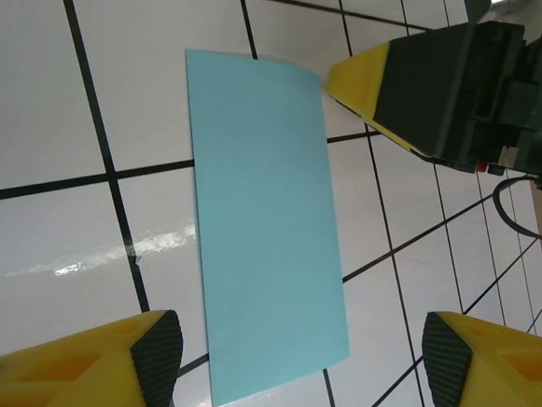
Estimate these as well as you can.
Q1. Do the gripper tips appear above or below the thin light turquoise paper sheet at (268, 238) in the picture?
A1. In the picture, the gripper tips are below the thin light turquoise paper sheet at (268, 238).

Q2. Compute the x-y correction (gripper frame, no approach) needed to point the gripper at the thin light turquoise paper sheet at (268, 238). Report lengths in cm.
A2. Shift 1.9 cm to the left and 5.2 cm down.

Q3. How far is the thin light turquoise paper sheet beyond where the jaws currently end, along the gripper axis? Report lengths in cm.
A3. 11.9 cm in the pointing direction.

